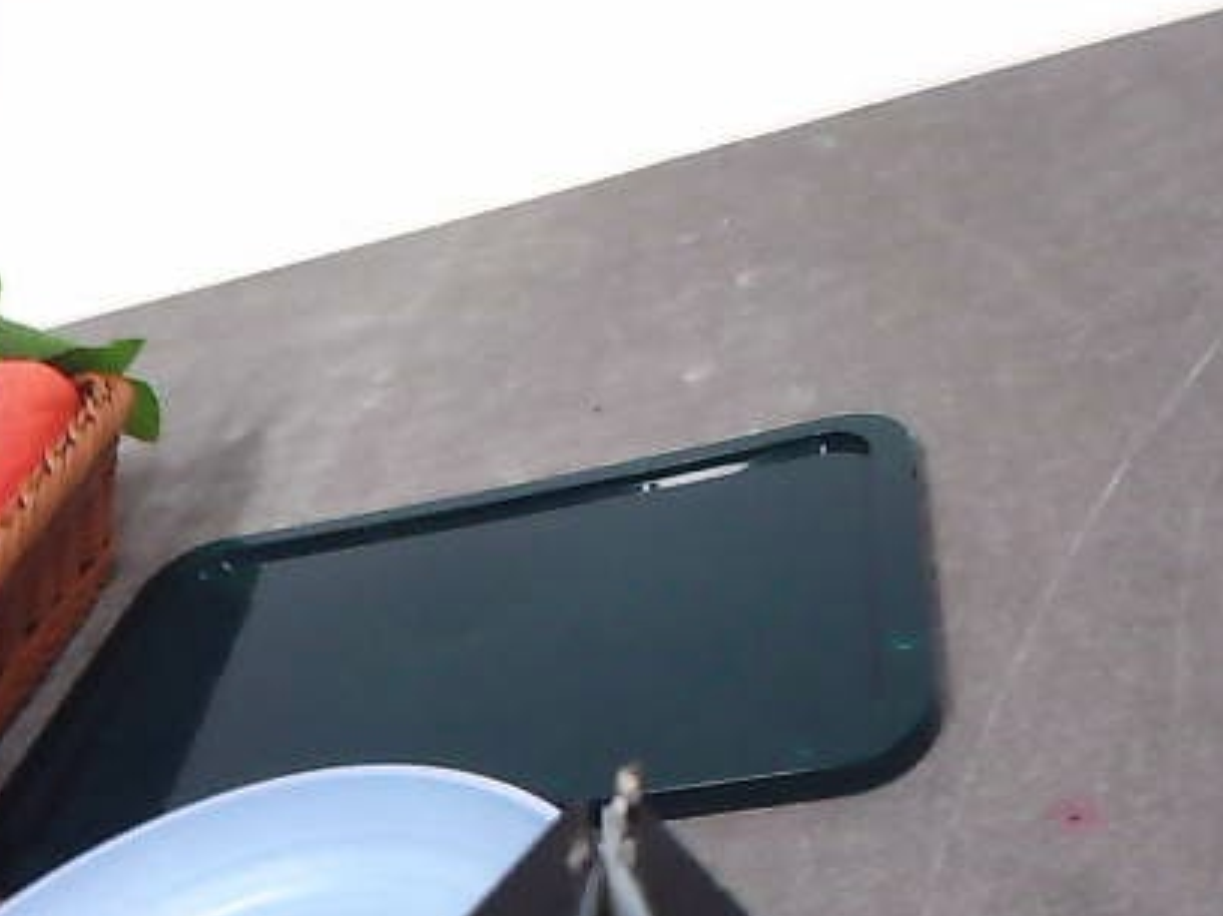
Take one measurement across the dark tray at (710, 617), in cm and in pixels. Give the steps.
Real size: about 26.2 cm
Opposite edges: (49, 726), (934, 590)
Size in pixels = sqrt((934 - 49)^2 + (726 - 590)^2) = 895 px
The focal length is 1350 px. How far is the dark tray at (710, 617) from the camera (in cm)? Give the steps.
Depth = focal length * real size / size in pixels = 1350 * 26.2 / 895 = 39.5 cm
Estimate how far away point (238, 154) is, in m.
0.73
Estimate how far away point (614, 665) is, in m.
0.36
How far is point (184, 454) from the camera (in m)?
0.58
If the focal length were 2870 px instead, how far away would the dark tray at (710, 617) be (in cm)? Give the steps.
Depth = focal length * real size / size in pixels = 2870 * 26.2 / 895 = 84.0 cm
